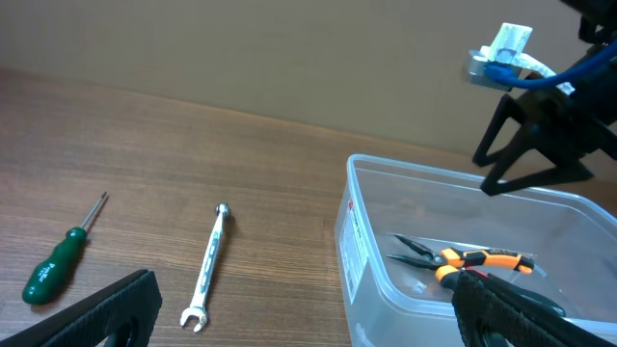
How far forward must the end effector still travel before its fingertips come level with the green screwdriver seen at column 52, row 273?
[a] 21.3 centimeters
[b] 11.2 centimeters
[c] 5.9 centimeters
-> [b] 11.2 centimeters
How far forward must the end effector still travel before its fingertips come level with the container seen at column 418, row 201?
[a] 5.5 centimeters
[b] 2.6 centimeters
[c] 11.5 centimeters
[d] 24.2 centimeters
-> [d] 24.2 centimeters
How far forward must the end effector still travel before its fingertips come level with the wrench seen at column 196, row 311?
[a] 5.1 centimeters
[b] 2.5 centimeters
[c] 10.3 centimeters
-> [c] 10.3 centimeters
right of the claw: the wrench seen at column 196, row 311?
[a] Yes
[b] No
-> [b] No
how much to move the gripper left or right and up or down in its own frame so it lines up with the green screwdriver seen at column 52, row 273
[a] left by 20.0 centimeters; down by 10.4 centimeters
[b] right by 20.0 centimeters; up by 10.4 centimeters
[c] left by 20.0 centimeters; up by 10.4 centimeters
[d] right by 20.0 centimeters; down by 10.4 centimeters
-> [a] left by 20.0 centimeters; down by 10.4 centimeters
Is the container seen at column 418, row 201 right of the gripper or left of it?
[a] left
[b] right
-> [b] right
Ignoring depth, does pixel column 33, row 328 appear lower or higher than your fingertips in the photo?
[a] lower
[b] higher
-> [a] lower
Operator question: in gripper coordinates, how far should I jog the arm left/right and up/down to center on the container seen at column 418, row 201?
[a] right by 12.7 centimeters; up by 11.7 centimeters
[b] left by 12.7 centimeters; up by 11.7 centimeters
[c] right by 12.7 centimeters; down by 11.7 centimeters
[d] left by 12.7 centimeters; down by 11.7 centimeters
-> [c] right by 12.7 centimeters; down by 11.7 centimeters
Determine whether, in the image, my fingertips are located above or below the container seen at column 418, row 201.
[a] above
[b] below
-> [b] below
